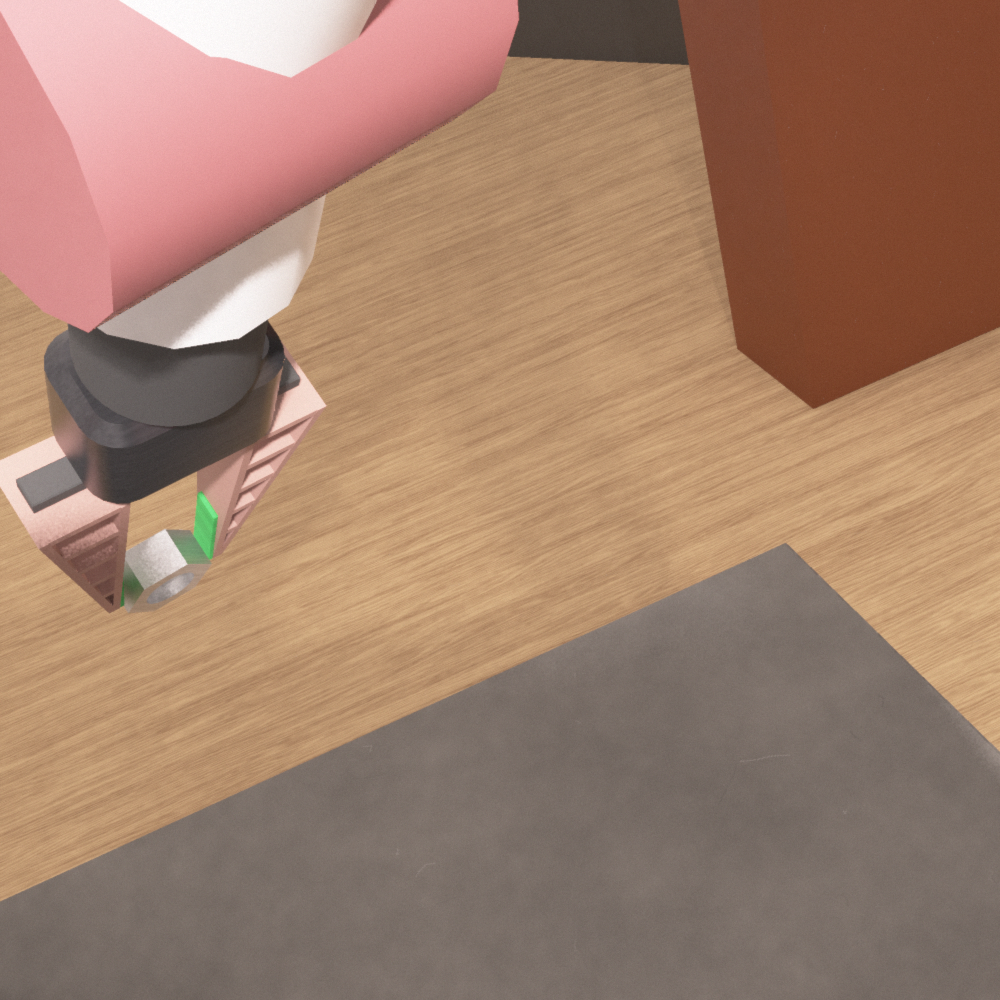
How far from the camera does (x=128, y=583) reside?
1.622 ft

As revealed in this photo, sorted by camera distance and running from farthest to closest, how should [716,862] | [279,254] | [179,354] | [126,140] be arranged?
[716,862]
[179,354]
[279,254]
[126,140]

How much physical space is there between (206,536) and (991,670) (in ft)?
3.943

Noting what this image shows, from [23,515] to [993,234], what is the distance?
181.5cm

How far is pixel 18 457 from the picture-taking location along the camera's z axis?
38.8 centimetres

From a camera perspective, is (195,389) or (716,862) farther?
(716,862)

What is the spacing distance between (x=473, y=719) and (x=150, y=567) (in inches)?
6.33

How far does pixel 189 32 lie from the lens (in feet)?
0.656

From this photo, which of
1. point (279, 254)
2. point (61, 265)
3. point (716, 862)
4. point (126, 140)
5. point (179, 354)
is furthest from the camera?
point (716, 862)

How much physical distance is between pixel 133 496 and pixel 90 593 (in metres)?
0.093

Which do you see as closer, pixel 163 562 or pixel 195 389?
pixel 195 389

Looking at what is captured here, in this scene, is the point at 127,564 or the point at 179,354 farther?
the point at 127,564

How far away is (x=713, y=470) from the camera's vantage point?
75.24 inches

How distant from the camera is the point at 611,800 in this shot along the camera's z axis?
0.514m

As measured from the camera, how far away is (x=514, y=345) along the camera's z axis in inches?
93.20

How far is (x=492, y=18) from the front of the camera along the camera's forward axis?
24.4cm

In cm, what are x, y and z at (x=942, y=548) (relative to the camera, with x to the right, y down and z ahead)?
(56.8, 6.2, 165.6)

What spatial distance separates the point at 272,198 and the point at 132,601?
29.6cm

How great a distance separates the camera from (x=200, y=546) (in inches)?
20.19

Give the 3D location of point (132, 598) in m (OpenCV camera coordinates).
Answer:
(-0.141, 0.038, 0.495)

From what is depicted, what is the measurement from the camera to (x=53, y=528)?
382mm

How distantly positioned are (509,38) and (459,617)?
1.559 meters

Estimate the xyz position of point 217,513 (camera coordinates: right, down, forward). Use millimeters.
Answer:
(-104, 5, 477)
